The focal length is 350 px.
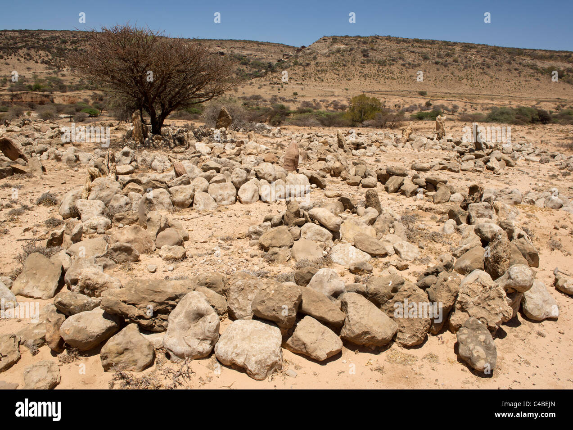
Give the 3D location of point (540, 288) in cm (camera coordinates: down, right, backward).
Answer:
(84, 289, -404)

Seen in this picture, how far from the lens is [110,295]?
3.38 m

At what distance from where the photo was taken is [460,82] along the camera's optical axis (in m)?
41.9

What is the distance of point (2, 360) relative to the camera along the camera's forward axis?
3.01 m

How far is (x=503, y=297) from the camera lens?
3.61m

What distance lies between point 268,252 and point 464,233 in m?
3.14

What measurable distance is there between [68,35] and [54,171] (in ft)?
208

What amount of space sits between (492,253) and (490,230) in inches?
27.2

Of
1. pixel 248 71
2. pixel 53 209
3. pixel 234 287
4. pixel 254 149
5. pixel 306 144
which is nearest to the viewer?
pixel 234 287

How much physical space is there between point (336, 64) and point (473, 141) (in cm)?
3885

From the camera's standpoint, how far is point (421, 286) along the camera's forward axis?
3950mm

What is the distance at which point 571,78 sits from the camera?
43275mm

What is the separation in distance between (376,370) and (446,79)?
1857 inches

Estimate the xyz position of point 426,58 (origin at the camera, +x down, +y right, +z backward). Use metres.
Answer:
(-21.49, 19.14, -48.66)

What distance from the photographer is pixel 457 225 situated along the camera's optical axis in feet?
19.9

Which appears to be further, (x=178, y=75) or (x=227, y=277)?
(x=178, y=75)

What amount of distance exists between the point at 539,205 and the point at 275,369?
22.4 ft

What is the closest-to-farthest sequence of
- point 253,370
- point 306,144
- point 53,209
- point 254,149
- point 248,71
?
point 253,370, point 53,209, point 254,149, point 306,144, point 248,71

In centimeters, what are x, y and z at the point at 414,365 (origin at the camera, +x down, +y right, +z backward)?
(138, 116, -323)

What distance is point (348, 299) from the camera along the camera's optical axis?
359 centimetres

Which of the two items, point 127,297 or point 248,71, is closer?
point 127,297

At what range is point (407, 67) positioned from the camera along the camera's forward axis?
152 ft

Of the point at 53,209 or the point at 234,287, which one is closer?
the point at 234,287
